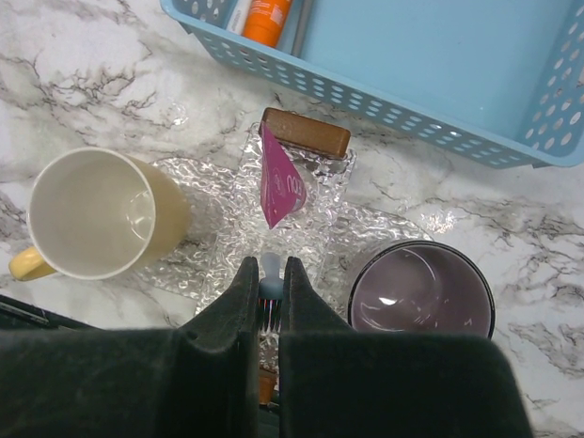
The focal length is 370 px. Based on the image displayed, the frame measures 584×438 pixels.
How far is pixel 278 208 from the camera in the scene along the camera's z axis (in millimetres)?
173

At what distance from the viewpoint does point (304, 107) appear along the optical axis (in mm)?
319

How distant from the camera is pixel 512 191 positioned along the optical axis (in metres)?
0.31

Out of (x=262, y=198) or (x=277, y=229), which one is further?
(x=277, y=229)

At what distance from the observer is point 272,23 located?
0.954ft

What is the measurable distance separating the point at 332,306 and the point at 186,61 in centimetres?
25.0

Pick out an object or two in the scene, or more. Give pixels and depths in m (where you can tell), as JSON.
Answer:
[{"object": "light-blue toothbrush", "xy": [271, 273]}, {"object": "yellow mug", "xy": [96, 212], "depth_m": 0.274}, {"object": "clear glass tray", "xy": [229, 229]}, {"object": "purple mug", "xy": [421, 292], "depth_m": 0.306}, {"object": "blue basket", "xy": [440, 48], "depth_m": 0.309}, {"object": "orange tube", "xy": [269, 10], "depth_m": 0.289}]

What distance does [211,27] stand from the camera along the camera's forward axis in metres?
0.24

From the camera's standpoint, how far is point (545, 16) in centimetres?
30.5

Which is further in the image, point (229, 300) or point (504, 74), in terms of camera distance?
point (504, 74)

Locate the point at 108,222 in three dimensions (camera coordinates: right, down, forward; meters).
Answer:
(-0.145, 0.003, 0.289)

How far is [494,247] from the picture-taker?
1.013ft

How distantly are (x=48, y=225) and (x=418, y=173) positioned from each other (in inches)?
10.92

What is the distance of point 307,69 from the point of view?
0.773ft

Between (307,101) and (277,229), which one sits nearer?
(277,229)

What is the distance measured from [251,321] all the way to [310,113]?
0.26 metres

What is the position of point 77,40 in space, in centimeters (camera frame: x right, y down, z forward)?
(-19.5, -16.2, 33.1)

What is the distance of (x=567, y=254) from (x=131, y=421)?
367 millimetres
